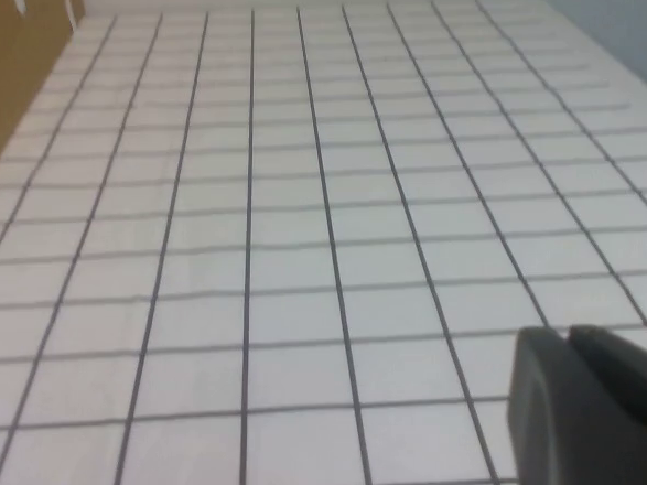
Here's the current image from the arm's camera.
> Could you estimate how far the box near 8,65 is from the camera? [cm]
It's roughly 48.7 cm from the lens.
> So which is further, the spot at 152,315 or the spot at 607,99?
My answer is the spot at 607,99.
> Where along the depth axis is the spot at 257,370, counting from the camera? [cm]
The spot at 257,370 sits about 30.4 cm away.
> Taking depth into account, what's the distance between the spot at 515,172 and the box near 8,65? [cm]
~37.0 cm
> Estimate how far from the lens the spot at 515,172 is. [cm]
About 45.4 cm from the camera.
